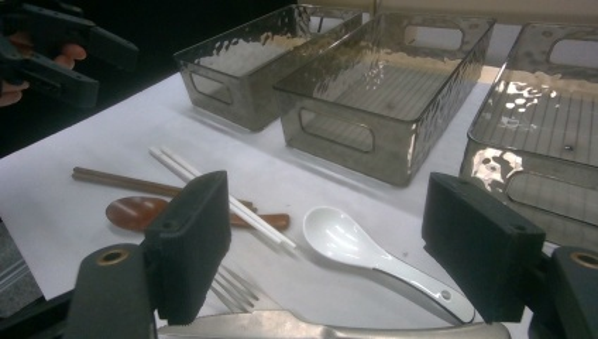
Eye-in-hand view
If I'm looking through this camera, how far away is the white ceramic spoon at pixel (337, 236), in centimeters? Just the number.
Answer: 24.7
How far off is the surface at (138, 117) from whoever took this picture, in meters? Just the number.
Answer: 0.468
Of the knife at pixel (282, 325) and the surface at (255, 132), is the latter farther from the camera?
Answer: yep
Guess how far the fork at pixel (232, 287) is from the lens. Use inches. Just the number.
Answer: 9.5
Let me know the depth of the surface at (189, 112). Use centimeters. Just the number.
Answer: 45.9
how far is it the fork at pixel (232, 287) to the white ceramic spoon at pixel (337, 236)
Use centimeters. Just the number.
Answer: 9.3
